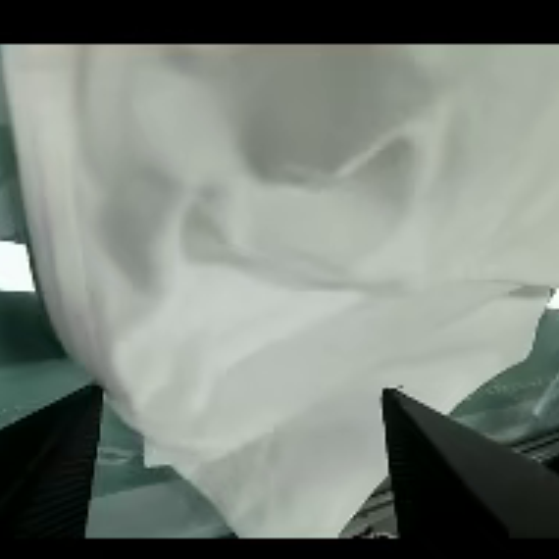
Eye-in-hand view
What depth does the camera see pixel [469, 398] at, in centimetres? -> 41.2
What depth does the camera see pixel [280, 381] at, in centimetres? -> 26.0
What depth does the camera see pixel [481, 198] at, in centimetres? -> 27.1
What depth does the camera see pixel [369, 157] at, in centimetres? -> 21.2
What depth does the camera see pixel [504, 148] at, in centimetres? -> 26.0
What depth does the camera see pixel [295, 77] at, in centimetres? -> 17.3
